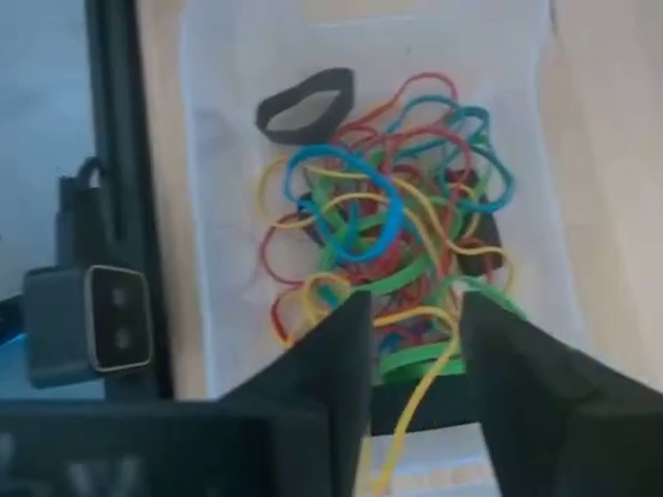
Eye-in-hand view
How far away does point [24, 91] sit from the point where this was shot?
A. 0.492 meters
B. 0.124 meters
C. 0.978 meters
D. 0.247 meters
D

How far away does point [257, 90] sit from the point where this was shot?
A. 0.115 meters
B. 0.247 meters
B

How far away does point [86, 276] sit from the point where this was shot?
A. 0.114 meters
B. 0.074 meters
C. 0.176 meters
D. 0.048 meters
C

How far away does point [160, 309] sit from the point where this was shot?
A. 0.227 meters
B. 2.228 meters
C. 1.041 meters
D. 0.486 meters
A

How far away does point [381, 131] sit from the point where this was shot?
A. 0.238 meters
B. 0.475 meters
A

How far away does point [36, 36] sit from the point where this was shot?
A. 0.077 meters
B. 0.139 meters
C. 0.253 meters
C

